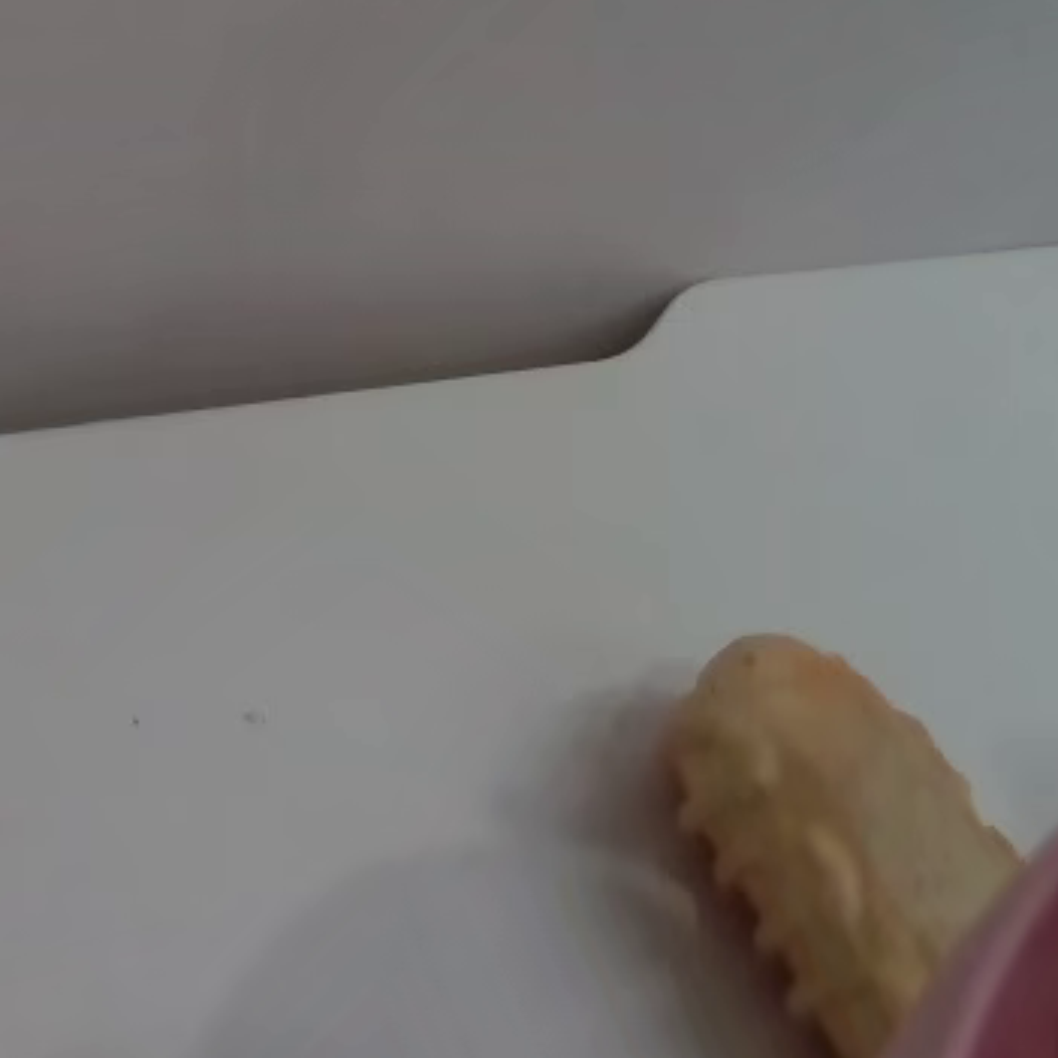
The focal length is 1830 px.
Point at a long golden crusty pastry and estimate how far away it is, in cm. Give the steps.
Pixel: (836, 815)
Opposite edges: (739, 906), (957, 770)
Size in pixels = √((957 − 739)² + (906 − 770)²) = 257 px
Actual size ≈ 5.4 cm
Distance = focal length × actual size ÷ size in pixels = 1830 × 5.4 ÷ 257 = 38.5 cm
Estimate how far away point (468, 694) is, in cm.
39.9
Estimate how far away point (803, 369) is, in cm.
52.4
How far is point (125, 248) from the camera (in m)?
0.41
